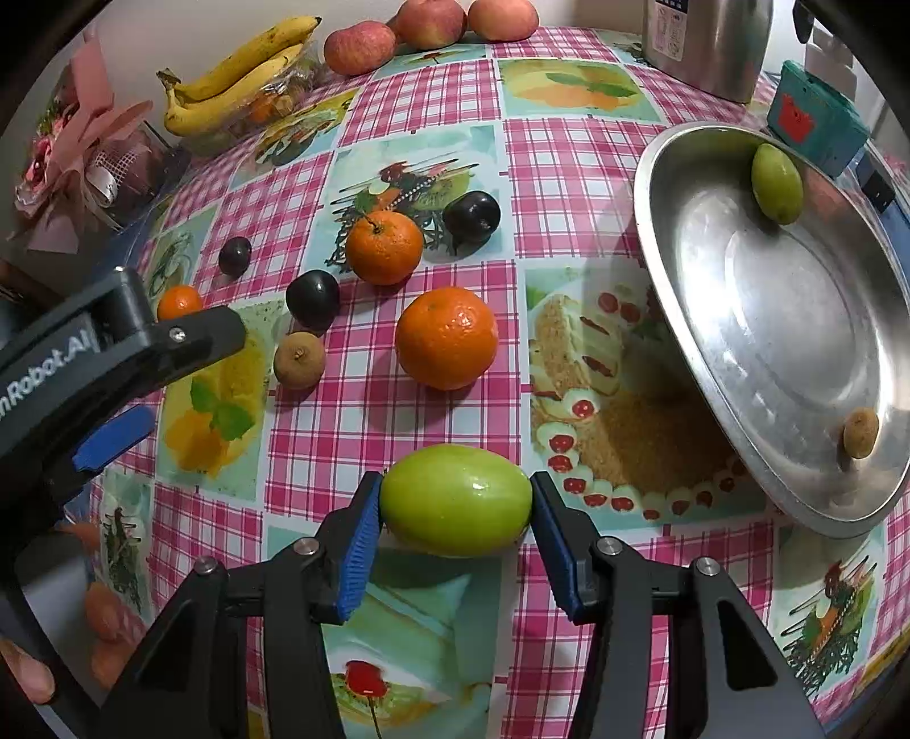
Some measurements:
Query: How wide does the green fruit measure?
Result: 4.9 centimeters
Query: How far does the camera sit from the green fruit?
Result: 10.0 centimeters
